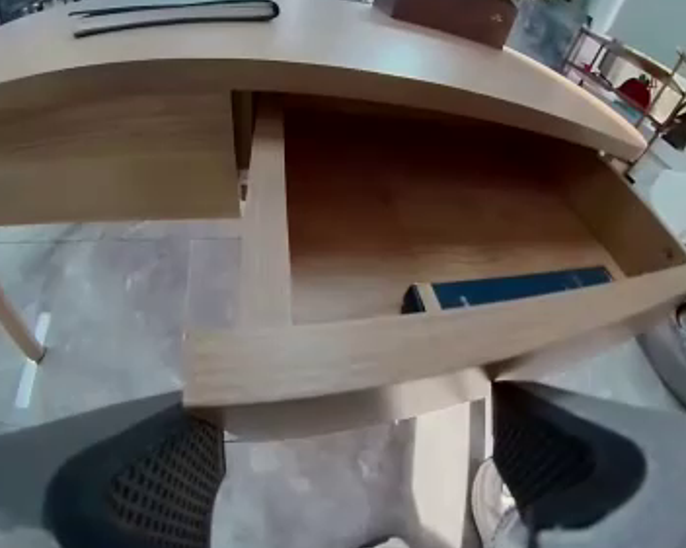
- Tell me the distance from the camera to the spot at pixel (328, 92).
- The distance between the lens and the spot at pixel (328, 92) is 12.3 cm.
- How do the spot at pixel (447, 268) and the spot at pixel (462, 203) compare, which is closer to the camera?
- Looking at the spot at pixel (447, 268) and the spot at pixel (462, 203), what sits nearer the lens is the spot at pixel (447, 268).
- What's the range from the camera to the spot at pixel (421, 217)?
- The z-distance from the camera to the spot at pixel (421, 217) is 21.4 cm.
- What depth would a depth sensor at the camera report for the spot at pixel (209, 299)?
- The spot at pixel (209, 299) is at a depth of 50.7 cm.
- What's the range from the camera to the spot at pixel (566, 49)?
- Relative to the camera, the spot at pixel (566, 49) sits at a depth of 117.3 cm.
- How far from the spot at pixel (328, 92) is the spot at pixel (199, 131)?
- The distance separating the spot at pixel (199, 131) and the spot at pixel (328, 92) is roughly 8.8 cm.
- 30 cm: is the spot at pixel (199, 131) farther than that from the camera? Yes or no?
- No
